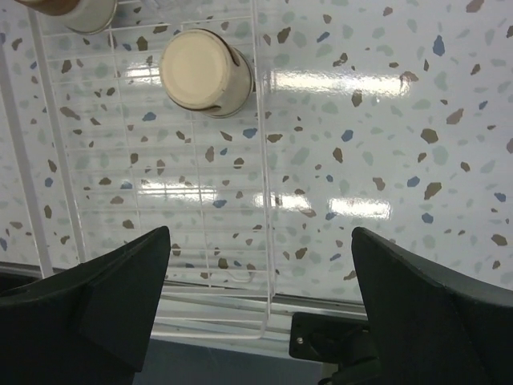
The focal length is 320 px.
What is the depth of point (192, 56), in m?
0.262
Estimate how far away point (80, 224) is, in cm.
46.2
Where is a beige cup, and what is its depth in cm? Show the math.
Pixel: (205, 75)
Opposite edges: (183, 107), (226, 43)
Apparent size = sqrt((226 - 183)^2 + (107 - 43)^2) = 77 px
Physical size ≈ 6.4 cm
Distance = focal length * physical size / apparent size = 320 * 6.4 / 77 = 26.6 cm
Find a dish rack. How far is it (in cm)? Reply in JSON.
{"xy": [147, 164], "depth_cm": 42.8}
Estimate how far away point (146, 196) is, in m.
0.439
